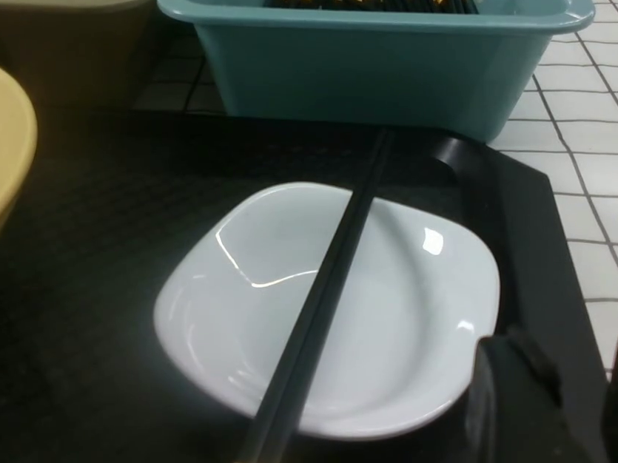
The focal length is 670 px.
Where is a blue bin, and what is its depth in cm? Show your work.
Position in the image: (378, 71)
Endpoints: (199, 36), (551, 36)
Size in pixels = 551 − 199 = 352 px
Real size ≈ 18.6 cm
Distance from the camera = focal length × real size ÷ size in pixels = 670 × 18.6 ÷ 352 = 35.4 cm
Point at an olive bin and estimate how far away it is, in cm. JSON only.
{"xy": [16, 35], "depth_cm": 37.8}
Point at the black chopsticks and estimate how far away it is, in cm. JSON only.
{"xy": [326, 293], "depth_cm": 28.1}
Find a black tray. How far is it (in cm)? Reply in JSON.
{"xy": [89, 264], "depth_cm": 33.0}
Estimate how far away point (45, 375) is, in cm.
27.8
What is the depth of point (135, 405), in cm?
26.8
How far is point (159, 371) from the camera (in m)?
0.28
